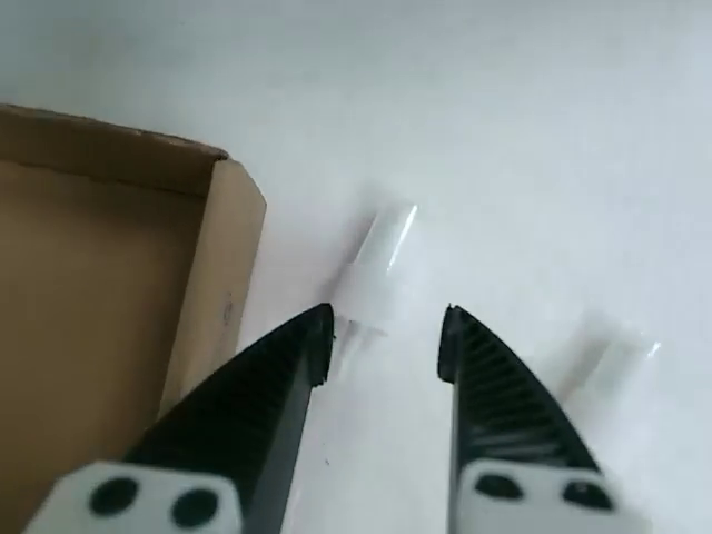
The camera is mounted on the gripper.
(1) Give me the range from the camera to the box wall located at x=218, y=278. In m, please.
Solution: 0.133
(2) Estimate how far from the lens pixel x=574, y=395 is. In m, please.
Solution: 0.170
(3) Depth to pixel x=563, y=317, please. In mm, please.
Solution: 175
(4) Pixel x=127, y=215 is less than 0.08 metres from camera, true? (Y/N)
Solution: N
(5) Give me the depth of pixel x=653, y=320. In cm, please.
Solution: 17.5
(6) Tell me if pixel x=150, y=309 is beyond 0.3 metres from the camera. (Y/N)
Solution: N
